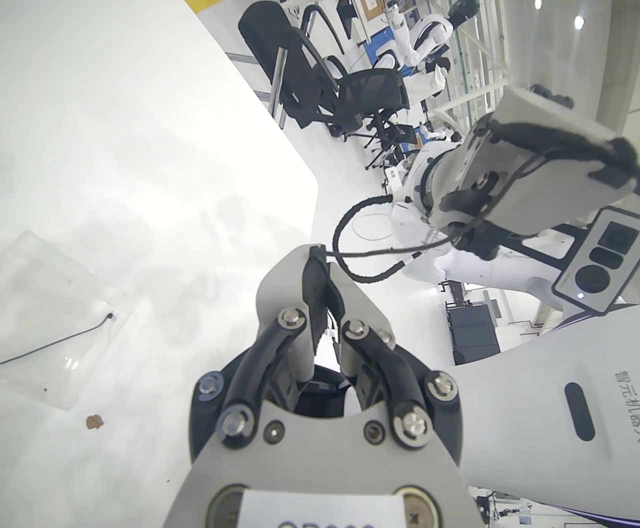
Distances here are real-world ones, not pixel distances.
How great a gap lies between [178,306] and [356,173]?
10.901ft

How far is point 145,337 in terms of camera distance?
0.765 ft

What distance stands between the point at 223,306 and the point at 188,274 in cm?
6.1

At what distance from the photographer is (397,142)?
3.457 m

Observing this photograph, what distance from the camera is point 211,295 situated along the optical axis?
1.008 feet

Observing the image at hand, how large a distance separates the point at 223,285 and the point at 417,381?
0.303 m

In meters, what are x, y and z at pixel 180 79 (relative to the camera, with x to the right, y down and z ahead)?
(-0.214, -0.272, 0.334)

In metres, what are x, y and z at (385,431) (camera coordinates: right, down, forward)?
(0.016, 0.044, 0.062)

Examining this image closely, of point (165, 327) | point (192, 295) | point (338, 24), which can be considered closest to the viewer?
point (165, 327)

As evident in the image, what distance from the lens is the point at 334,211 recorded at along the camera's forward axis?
2437 mm

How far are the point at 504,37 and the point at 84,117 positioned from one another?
7.146 metres

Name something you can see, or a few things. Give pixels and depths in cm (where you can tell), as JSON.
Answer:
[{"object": "tiny brown crumb", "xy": [93, 421], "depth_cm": 18.4}, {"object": "clear plastic sheet", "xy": [40, 281]}]

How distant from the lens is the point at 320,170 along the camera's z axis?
7.846 feet

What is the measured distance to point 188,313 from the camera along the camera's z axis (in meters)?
0.276

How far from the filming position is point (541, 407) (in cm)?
31.7

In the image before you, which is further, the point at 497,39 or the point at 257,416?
the point at 497,39

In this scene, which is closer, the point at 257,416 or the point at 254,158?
the point at 257,416

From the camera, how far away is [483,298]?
4836 mm
